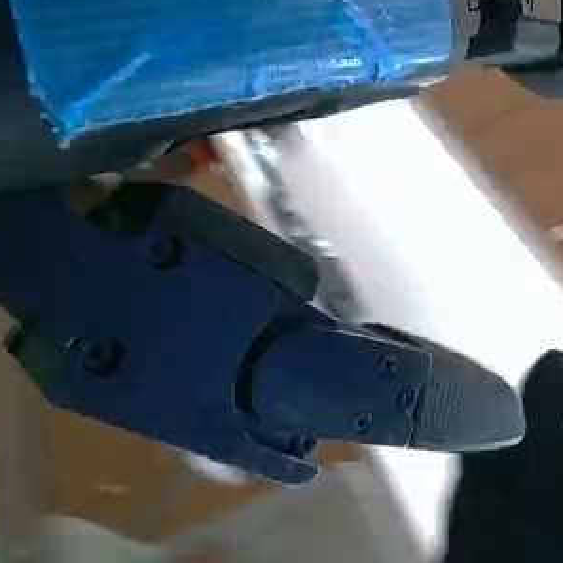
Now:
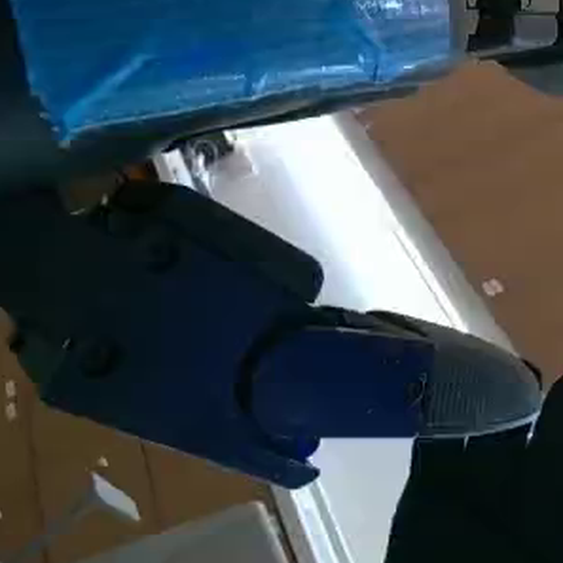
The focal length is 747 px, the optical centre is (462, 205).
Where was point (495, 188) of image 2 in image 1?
[553, 134]
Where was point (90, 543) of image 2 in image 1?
[197, 512]
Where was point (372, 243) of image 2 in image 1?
[435, 202]
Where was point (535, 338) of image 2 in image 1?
out of view
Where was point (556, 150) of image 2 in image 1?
out of view
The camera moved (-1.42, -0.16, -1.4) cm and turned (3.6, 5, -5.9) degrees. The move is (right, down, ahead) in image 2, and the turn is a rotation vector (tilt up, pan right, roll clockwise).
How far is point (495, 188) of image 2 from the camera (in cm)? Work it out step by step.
In image 1: (553, 134)
Lens distortion: small
Corrected for the turn = (553, 134) rotated by (-3.6, -5, 5.9) degrees = (492, 188)
Shift in x = 492 - 495 = -3 px, too small to triangulate
Depth by eye: about 248.4 cm
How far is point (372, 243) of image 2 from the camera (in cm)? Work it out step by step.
In image 1: (435, 202)
Lens distortion: small
Corrected for the turn = (435, 202) rotated by (-3.6, -5, 5.9) degrees = (367, 243)
Shift in x = 367 - 372 = -5 px, too small to triangulate
Depth by eye: about 272.9 cm
